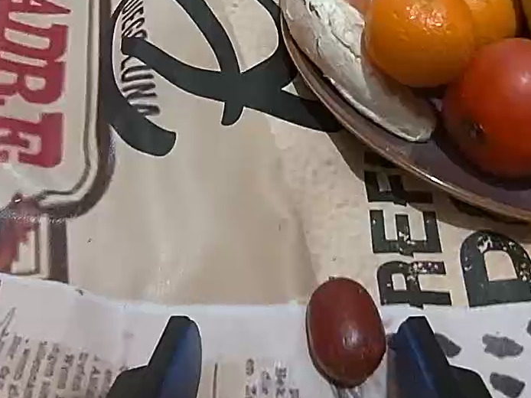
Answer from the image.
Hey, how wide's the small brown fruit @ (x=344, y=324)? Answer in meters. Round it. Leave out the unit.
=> 0.02
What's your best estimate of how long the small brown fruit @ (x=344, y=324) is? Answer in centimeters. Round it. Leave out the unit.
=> 3
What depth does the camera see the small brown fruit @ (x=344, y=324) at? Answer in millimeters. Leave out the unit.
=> 116
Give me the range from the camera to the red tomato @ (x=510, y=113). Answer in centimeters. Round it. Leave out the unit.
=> 13
